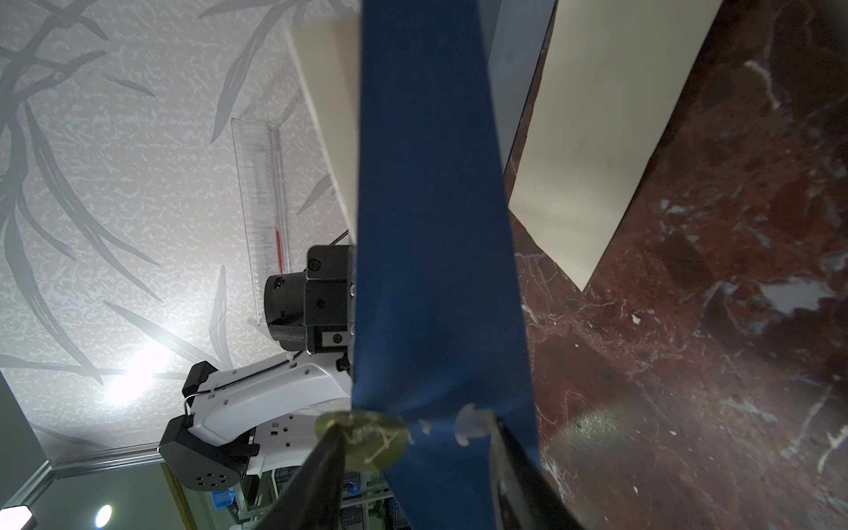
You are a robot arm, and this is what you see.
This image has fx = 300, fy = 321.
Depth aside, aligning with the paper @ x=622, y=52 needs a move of 13.9 centimetres to the right and 11.9 centimetres up.
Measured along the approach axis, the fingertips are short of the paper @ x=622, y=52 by 17.9 centimetres.
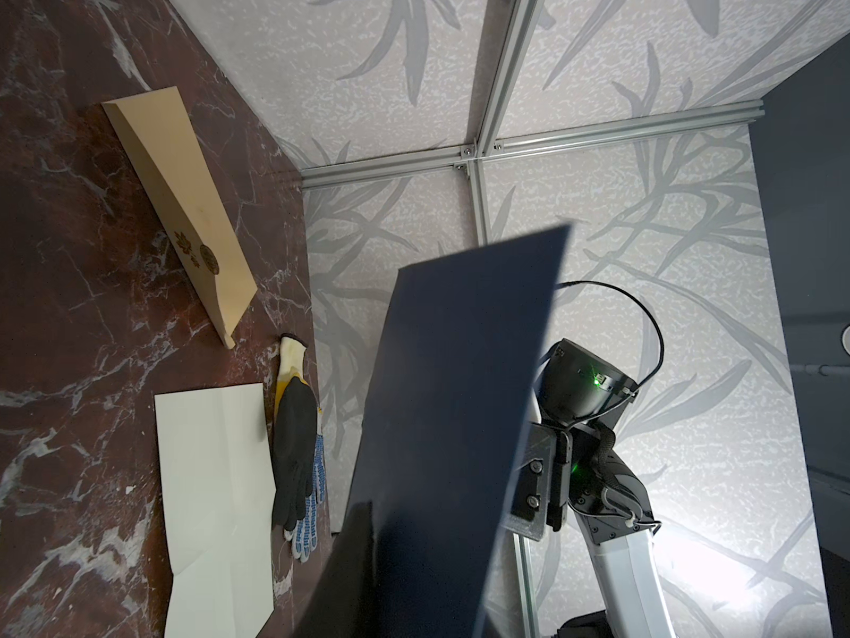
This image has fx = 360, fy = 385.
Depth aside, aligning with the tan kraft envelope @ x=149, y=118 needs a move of 21.5 centimetres to the left and 9.2 centimetres up.
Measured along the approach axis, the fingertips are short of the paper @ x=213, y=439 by 19.9 centimetres.
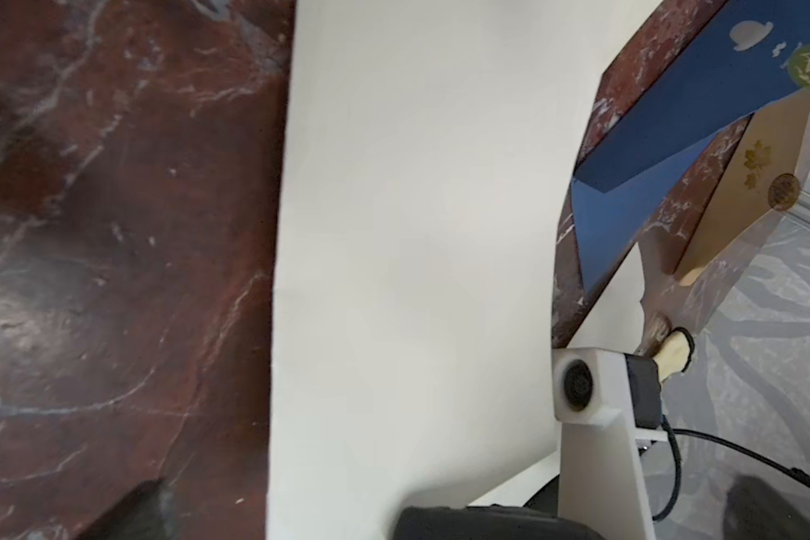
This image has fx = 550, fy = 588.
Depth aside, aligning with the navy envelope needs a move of 12.9 centimetres to the right and 1.9 centimetres up.
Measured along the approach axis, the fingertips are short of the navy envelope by 18.7 centimetres.
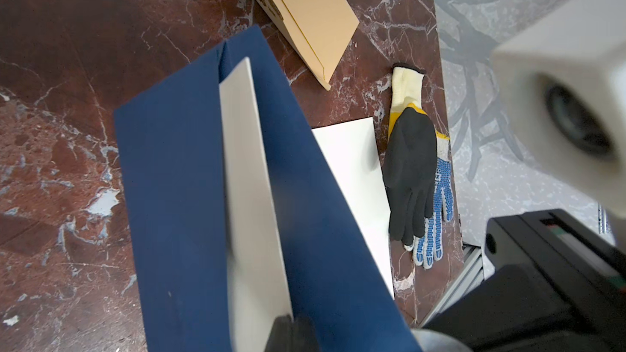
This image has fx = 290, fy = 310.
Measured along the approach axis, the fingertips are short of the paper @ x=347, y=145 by 27.3 centimetres.
